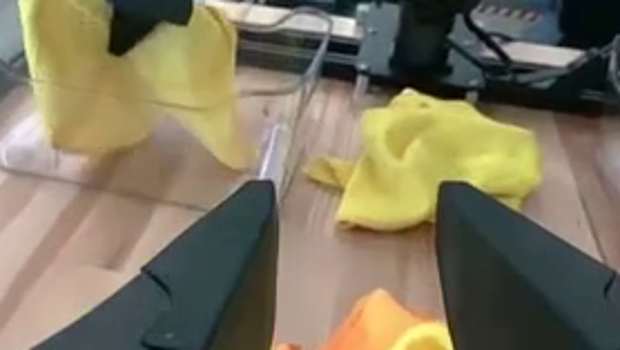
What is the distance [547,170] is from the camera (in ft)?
2.035

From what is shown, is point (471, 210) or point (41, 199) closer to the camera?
point (471, 210)

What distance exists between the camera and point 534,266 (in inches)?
3.06

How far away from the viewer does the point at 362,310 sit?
42.7cm

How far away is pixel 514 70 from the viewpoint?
29.27 inches

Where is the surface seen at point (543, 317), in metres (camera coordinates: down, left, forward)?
(0.013, -0.022, 0.071)

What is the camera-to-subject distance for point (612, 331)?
0.065 metres

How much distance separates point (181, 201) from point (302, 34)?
0.980 ft

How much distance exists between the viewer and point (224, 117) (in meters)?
0.529

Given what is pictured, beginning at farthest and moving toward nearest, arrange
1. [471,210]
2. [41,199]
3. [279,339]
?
[41,199] → [279,339] → [471,210]

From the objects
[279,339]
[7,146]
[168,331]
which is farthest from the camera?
[7,146]

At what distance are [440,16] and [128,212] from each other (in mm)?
359

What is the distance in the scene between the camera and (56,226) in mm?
490

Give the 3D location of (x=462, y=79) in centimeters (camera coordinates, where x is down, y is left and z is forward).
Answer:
(-9.5, -15.0, 70.9)

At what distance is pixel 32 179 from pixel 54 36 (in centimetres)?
11.1

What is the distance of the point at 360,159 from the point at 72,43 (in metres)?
0.227

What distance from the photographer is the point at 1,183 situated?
526 millimetres

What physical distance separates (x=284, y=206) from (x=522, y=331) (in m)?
0.463

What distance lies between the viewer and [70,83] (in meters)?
0.508

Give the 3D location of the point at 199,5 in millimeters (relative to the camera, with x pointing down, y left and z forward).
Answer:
(-122, 80, 511)

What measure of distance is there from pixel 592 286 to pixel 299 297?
1.283 ft

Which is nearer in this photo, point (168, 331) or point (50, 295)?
point (168, 331)

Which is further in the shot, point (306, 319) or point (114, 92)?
point (114, 92)
